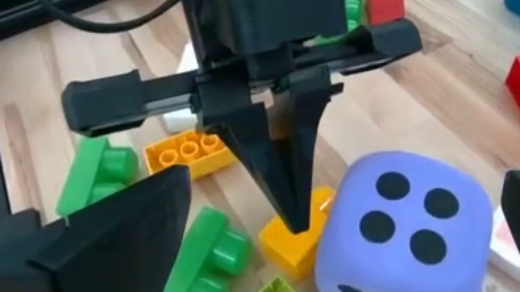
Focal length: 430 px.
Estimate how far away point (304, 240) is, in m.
0.26
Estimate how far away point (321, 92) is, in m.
0.22
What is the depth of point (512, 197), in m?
0.10
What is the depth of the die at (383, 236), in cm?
20.6
